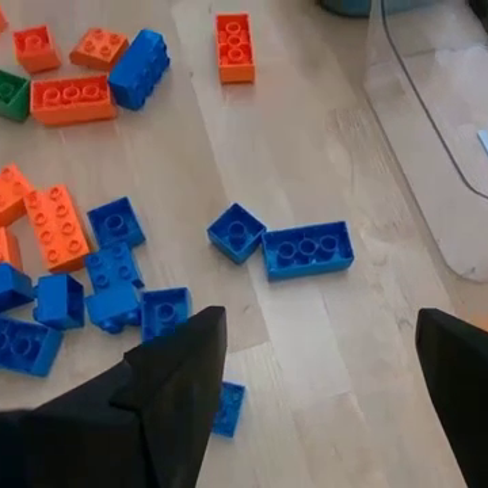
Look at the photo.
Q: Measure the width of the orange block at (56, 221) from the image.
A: about 0.032 metres
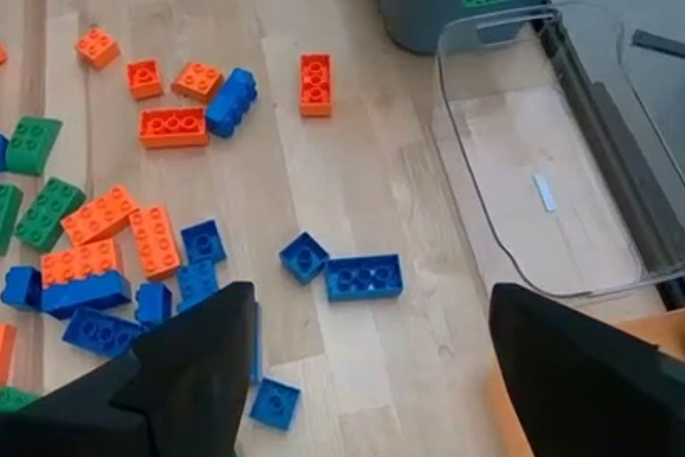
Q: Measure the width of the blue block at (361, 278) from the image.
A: about 0.036 metres
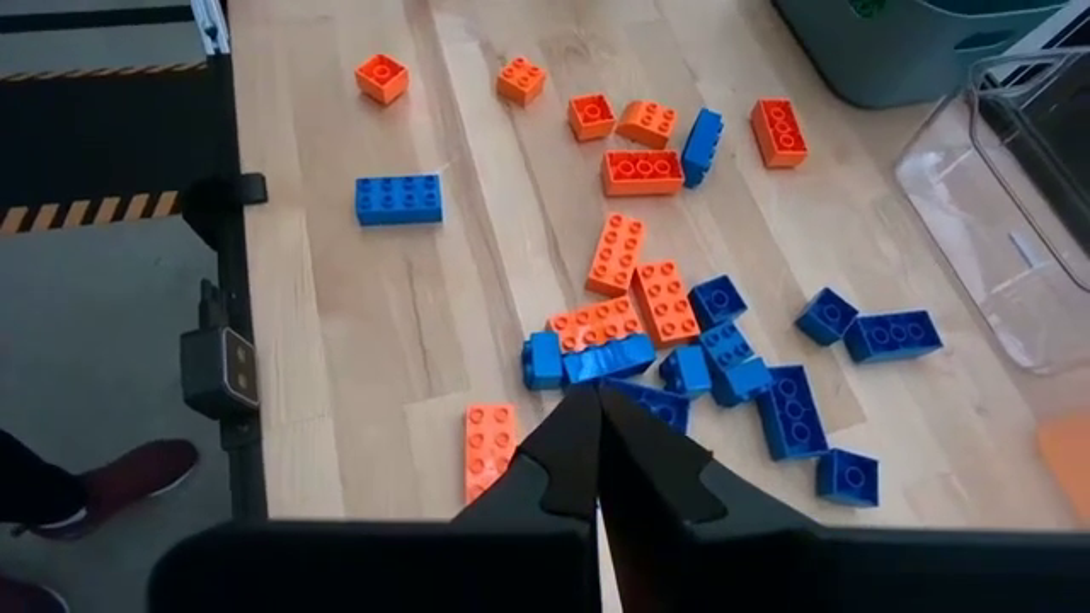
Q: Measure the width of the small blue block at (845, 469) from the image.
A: about 0.039 metres
